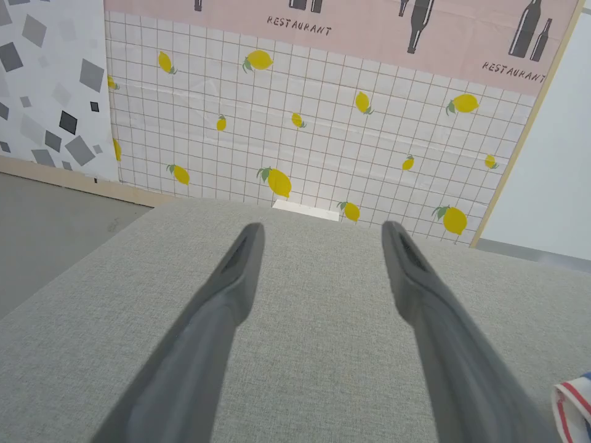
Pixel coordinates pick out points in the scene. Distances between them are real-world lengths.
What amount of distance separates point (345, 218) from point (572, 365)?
2.510 feet

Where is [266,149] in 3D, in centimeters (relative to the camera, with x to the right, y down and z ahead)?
(-9.1, -23.1, 95.4)

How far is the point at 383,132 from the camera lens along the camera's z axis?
2.858 ft

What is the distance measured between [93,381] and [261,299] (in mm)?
144

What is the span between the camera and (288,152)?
3.104 feet

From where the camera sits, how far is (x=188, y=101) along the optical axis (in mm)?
921

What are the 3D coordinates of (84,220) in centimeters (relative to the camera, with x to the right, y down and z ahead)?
(-70.7, -0.4, 102.4)

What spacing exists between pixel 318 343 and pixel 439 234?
0.854 meters

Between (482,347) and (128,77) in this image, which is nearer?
(482,347)

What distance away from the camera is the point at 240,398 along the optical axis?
8.59 inches

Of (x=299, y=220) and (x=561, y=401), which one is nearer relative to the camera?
(x=561, y=401)

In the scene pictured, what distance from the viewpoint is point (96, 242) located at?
92.8 centimetres

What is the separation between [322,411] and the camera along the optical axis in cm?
21.5

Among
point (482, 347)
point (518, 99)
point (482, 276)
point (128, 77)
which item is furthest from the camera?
point (128, 77)

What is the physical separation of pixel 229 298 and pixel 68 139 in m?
1.279

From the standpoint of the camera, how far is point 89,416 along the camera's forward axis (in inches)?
7.88

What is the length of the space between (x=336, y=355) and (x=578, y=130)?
1234 mm

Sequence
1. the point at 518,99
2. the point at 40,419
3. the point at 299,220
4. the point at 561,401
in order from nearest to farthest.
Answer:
the point at 40,419, the point at 561,401, the point at 299,220, the point at 518,99

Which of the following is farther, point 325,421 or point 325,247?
point 325,247

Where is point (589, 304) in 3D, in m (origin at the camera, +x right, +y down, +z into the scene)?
(0.388, 0.112, 0.367)

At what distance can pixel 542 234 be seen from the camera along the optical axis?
1.125 metres

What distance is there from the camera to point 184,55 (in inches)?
33.79

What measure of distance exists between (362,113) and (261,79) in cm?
30.9
